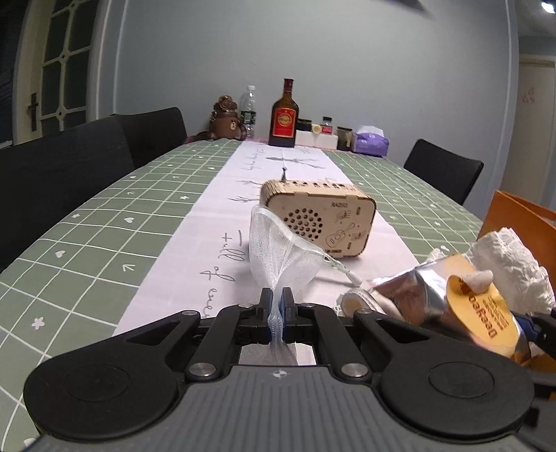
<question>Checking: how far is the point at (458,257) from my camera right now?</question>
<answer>15.5 centimeters</answer>
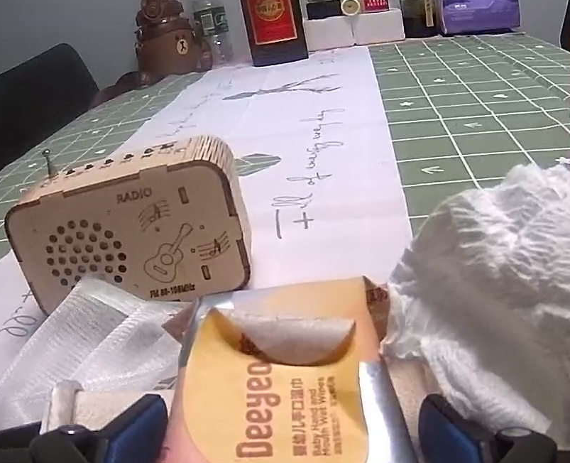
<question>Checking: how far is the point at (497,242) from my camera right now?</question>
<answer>10.9 centimeters</answer>
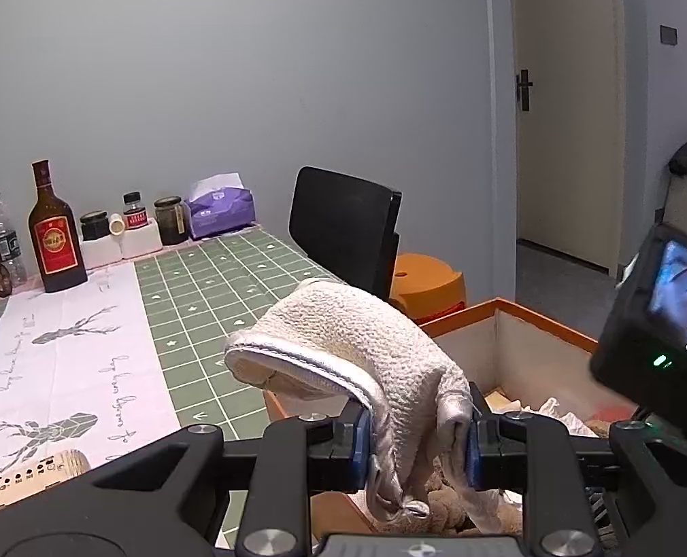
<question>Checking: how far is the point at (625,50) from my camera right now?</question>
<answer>196.8 centimeters</answer>
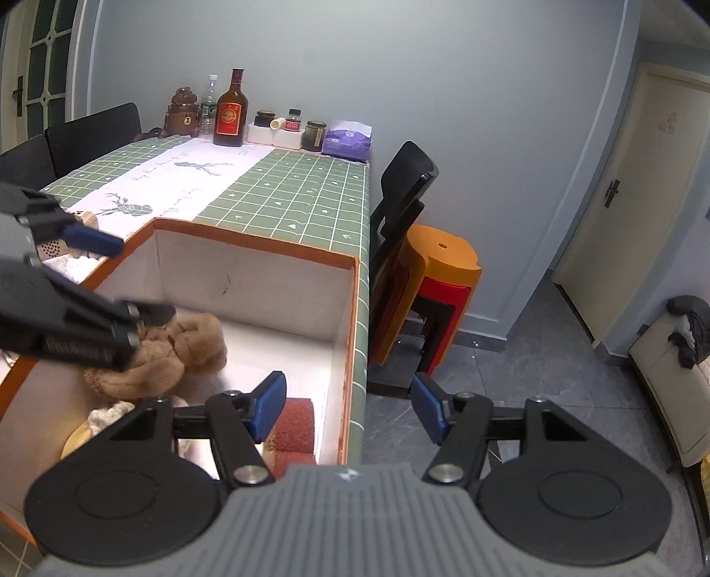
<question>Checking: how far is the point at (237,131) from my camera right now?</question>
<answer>89.1 centimeters</answer>
